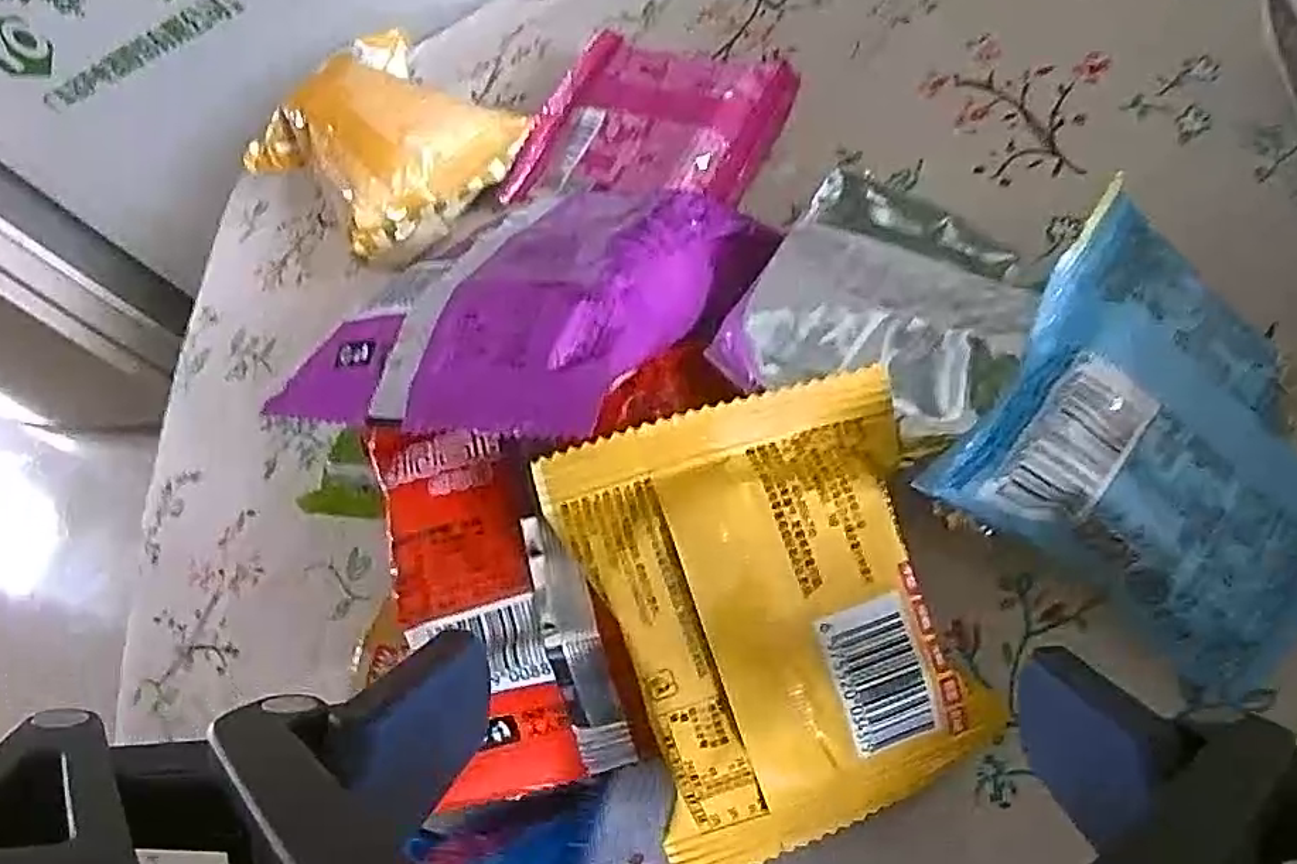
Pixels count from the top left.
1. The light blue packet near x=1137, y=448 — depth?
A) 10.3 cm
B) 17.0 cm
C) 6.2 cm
B) 17.0 cm
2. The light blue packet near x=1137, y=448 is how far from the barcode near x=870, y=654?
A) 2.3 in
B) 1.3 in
A) 2.3 in
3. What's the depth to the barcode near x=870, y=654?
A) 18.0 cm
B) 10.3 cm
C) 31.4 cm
A) 18.0 cm
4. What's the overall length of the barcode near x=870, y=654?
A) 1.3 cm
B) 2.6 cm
B) 2.6 cm
